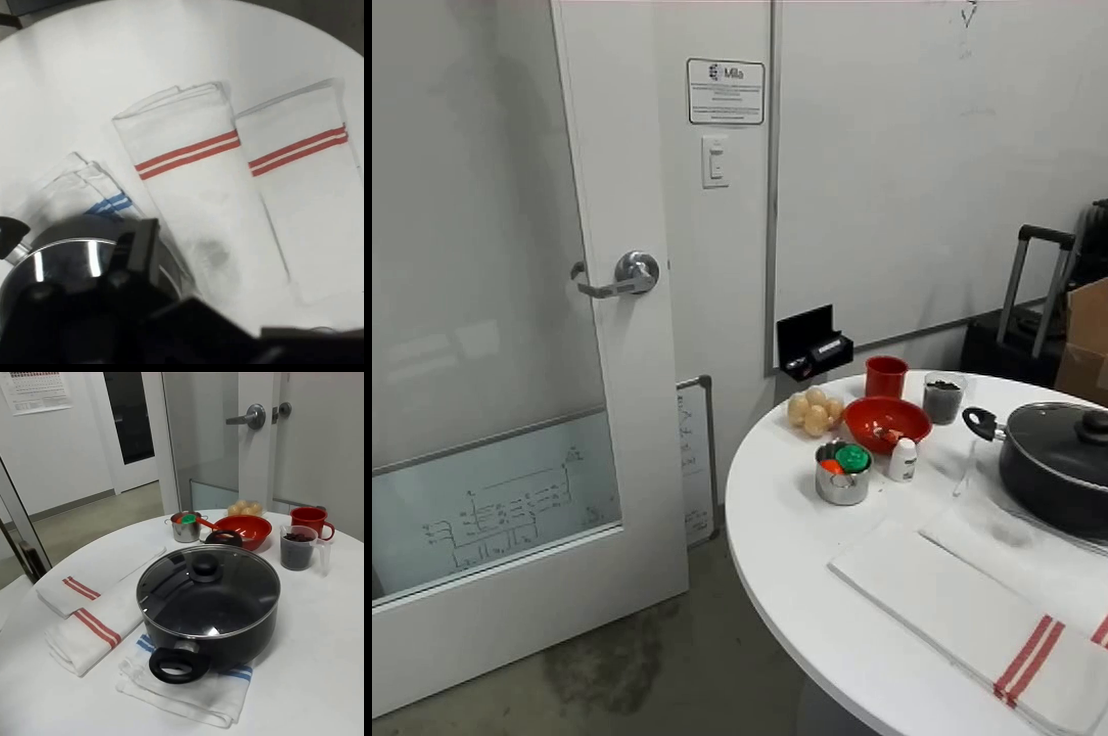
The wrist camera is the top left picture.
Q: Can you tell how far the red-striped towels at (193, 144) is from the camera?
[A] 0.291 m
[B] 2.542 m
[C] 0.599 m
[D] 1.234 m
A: [C]
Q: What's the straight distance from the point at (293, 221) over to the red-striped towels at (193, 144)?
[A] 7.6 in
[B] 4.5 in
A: [A]
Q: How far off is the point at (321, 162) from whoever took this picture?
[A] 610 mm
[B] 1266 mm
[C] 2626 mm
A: [A]
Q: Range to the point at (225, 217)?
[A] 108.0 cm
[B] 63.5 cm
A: [B]
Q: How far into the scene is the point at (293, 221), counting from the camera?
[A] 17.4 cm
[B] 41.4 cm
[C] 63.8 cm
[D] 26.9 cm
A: [C]
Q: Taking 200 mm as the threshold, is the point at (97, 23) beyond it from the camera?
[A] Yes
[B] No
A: [A]
